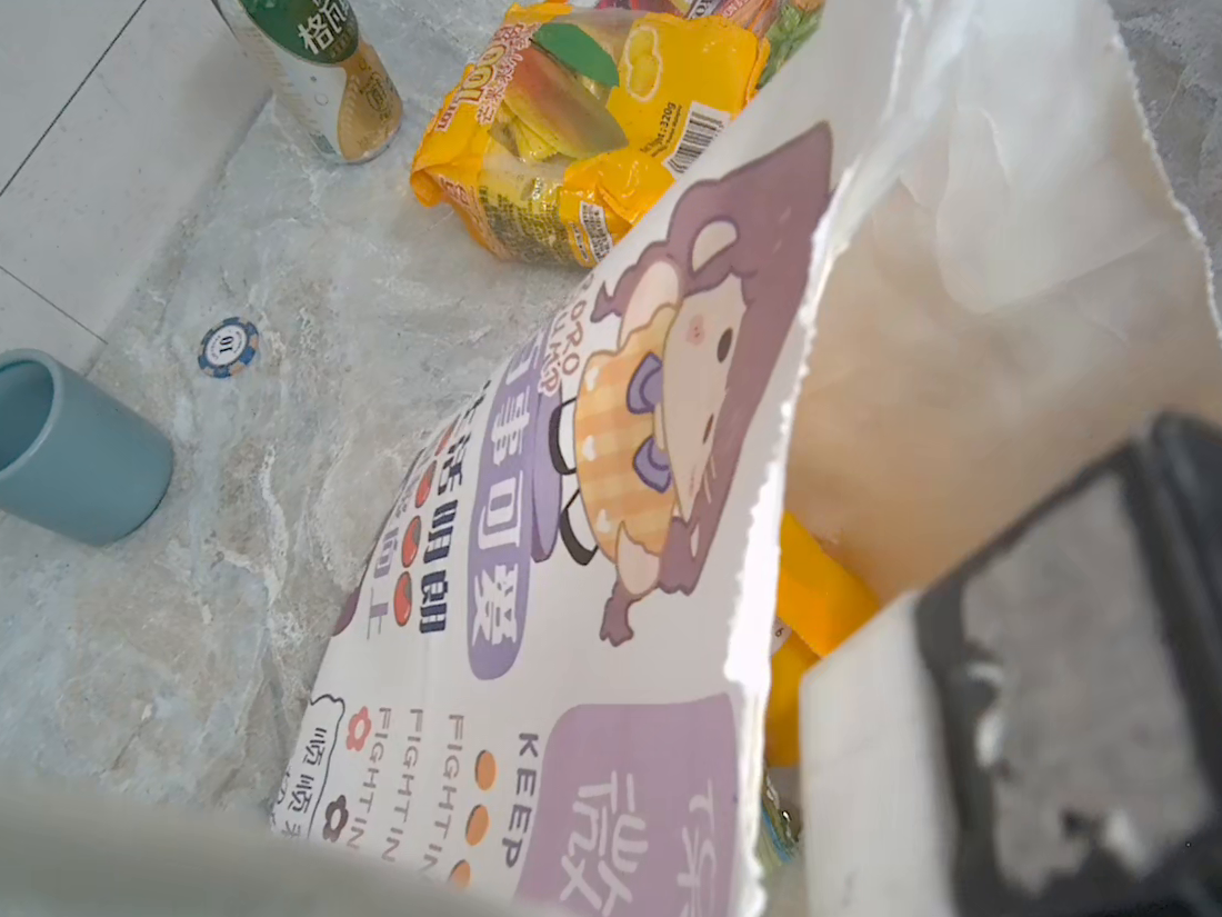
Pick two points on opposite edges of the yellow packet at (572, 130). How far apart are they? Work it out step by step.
Real size ≈ 15.9 cm
Opposite edges: (487, 246), (659, 13)
Apparent size = sqrt((659 - 487)^2 + (246 - 13)^2) = 290 px
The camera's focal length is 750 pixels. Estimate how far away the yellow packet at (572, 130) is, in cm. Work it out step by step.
Distance from the camera = focal length * real size / apparent size = 750 * 15.9 / 290 = 41.1 cm
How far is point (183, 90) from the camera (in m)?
0.528
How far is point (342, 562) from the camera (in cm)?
40.2
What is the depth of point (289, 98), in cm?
46.6
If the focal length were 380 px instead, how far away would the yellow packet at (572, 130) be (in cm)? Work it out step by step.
Distance from the camera = focal length * real size / apparent size = 380 * 15.9 / 290 = 20.8 cm
